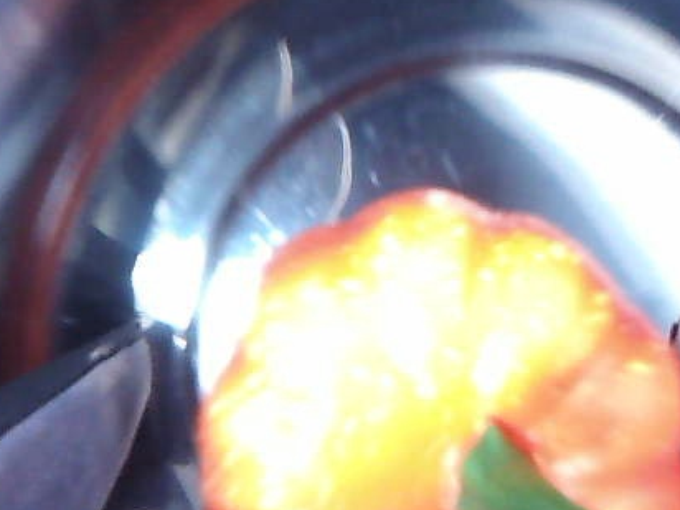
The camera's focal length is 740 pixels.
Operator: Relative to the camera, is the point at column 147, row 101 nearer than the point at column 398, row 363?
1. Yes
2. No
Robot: 2.
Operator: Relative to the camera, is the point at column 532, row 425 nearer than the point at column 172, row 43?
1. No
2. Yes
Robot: 2.
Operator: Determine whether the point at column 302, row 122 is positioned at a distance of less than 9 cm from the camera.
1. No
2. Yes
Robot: 1.
